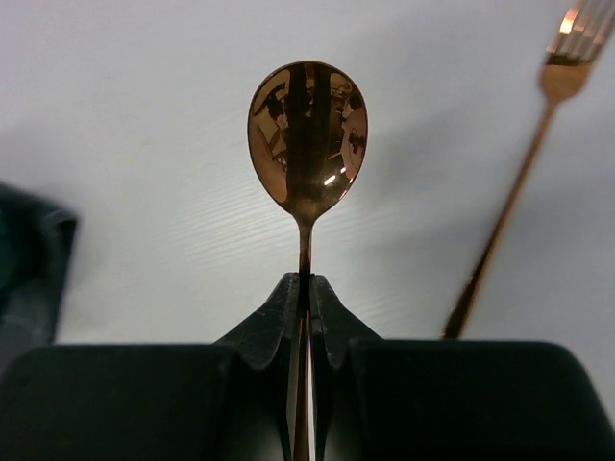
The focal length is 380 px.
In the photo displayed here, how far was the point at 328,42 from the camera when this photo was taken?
0.227 metres

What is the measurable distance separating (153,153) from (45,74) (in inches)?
4.21

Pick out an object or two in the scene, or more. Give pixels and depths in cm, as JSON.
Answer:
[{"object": "copper spoon", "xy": [307, 134], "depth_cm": 13.7}, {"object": "copper fork", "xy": [519, 183], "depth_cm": 21.0}]

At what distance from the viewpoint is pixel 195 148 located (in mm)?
254

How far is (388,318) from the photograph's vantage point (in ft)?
0.770

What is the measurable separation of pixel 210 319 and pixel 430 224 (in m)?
0.160

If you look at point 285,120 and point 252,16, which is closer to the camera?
point 285,120

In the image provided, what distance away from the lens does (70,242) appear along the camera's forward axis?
0.934 ft

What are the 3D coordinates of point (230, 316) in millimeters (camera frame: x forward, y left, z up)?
(260, 51, -60)

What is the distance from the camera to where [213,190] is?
0.254 metres

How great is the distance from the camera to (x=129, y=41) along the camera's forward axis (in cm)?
25.8

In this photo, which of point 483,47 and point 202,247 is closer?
point 483,47

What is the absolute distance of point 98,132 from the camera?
271mm

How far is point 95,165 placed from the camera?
0.274 m

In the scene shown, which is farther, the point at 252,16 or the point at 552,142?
the point at 252,16

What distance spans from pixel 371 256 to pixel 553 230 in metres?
0.102

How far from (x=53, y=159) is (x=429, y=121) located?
0.882 ft

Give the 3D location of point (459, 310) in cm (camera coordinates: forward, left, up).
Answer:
(22.4, -9.3, -4.9)
